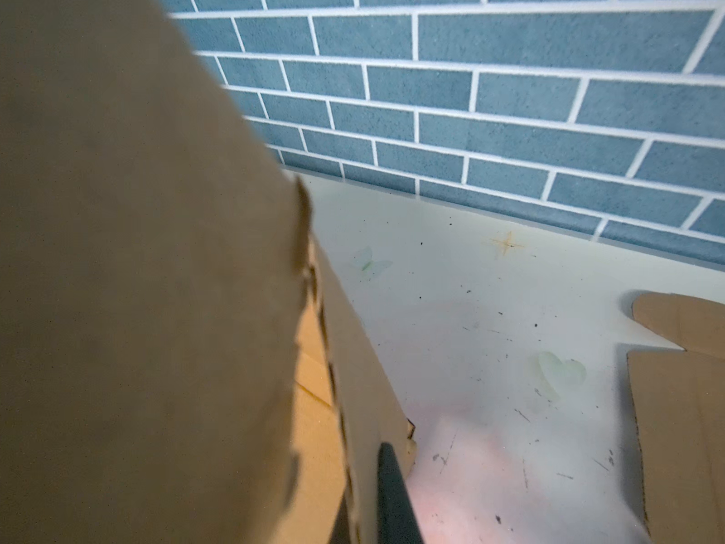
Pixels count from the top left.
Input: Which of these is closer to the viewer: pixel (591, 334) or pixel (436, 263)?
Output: pixel (591, 334)
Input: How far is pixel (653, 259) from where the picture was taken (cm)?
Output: 28.7
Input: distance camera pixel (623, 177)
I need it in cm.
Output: 29.0
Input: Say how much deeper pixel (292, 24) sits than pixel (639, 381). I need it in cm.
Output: 15.4
